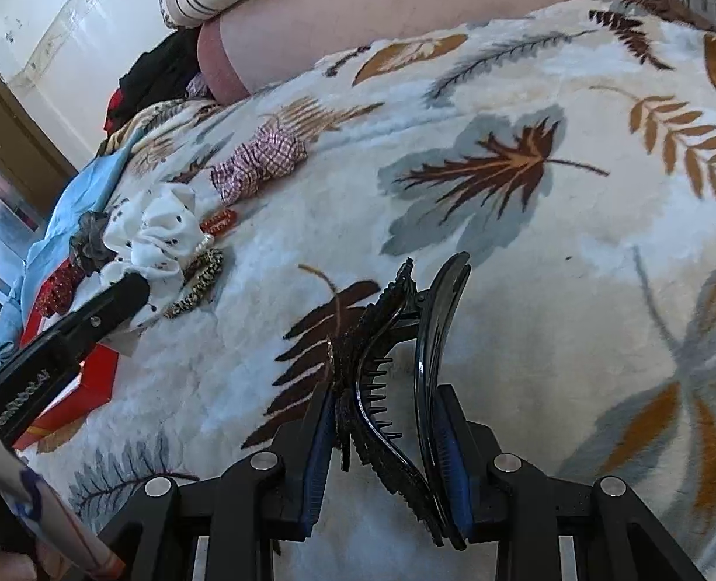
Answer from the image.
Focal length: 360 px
### Distance of the spot at pixel <552, 42> from the lens?
28.0cm

### How far does the spot at pixel <88, 184> lie from the point of view of this shot?
64.3cm

### What is the depth value of the spot at pixel <331, 44>?
50.1cm

### Depth of the spot at pixel <315, 417> from the viewer?
9.5cm

### need distance the spot at pixel <513, 377> to the spot at pixel <331, 44>
59.4cm

### From where this photo was taken, how far away is the spot at pixel <208, 325>?
22.9cm

### does the spot at pixel <620, 396> exceed 4cm in distance from the camera
(Y/N)
Y

### The spot at pixel <552, 42> from the spot at pixel <88, 184>, distance?
92.2cm

